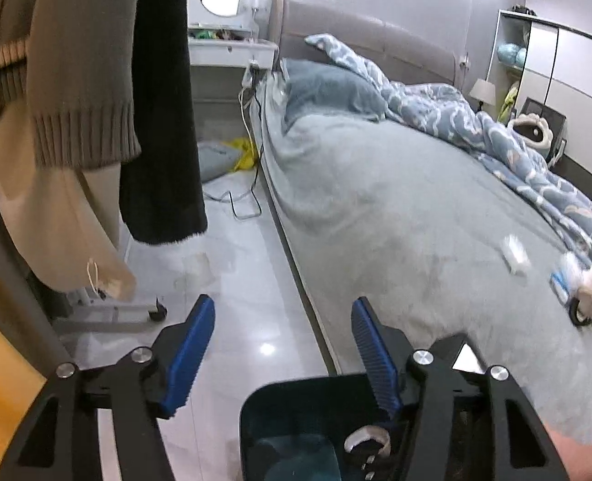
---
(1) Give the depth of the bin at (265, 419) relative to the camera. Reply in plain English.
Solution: The bin at (265, 419) sits about 378mm away.
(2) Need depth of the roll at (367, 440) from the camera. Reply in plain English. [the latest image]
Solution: It's roughly 239mm from the lens.
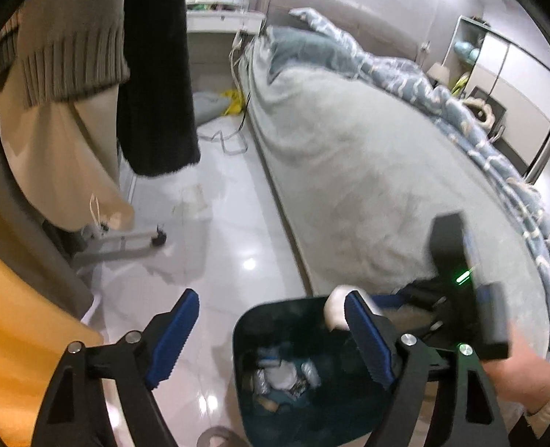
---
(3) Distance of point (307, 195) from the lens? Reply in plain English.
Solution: Point (307, 195) sits about 538mm away.
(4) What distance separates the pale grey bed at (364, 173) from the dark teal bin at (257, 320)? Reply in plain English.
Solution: My estimate is 299mm.
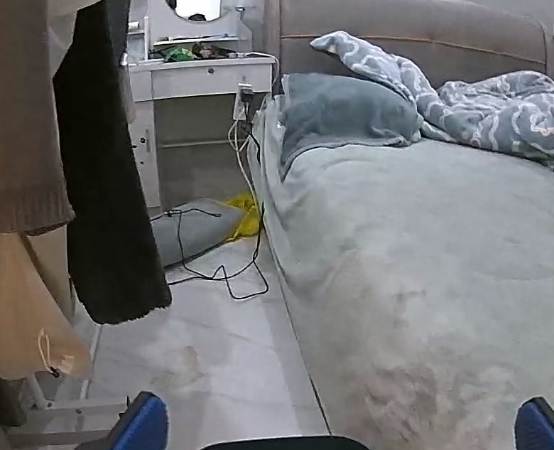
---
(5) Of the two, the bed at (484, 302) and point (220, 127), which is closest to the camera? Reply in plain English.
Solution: I'd say the bed at (484, 302).
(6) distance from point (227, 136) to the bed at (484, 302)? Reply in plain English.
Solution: 1704mm or so.
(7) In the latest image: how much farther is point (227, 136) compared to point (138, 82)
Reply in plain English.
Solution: It's 396mm farther away.
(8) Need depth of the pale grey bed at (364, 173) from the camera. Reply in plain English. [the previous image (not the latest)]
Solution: Its depth is about 369mm.
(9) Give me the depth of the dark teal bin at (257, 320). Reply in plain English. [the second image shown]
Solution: It's roughly 308mm from the lens.
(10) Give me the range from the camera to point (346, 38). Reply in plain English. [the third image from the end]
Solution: It's about 1391mm away.
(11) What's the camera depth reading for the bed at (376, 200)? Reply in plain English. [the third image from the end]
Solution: 486mm, roughly.
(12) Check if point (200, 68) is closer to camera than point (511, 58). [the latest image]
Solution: Yes.
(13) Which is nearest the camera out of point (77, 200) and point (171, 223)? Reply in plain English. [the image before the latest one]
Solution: Point (77, 200), it seems.
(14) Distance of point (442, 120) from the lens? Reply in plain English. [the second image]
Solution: Estimated at 704mm.
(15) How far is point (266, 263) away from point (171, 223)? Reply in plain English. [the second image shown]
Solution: Around 329mm.
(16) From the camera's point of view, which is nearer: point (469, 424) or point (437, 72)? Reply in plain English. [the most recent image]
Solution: Point (469, 424) is closer to the camera.
